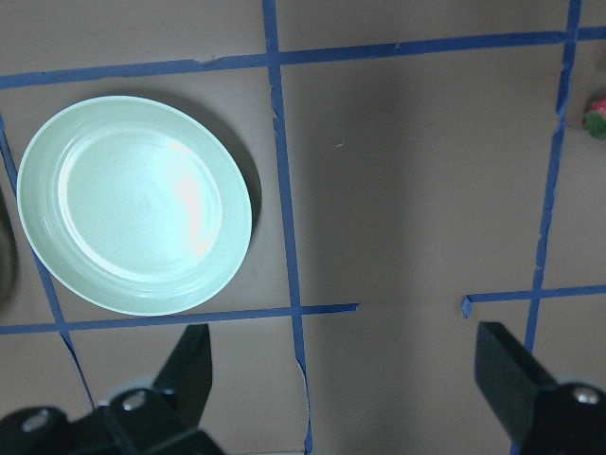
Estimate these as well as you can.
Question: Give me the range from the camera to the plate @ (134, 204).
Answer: around 39.1 centimeters

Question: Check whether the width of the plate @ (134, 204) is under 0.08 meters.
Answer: no

